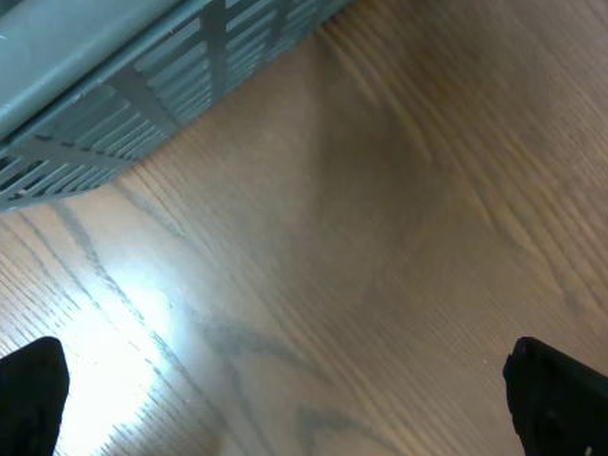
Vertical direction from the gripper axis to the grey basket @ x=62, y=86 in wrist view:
up
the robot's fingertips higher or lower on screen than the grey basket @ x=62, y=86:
lower
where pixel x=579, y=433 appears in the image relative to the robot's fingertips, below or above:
below
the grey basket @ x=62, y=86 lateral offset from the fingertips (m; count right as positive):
-0.053
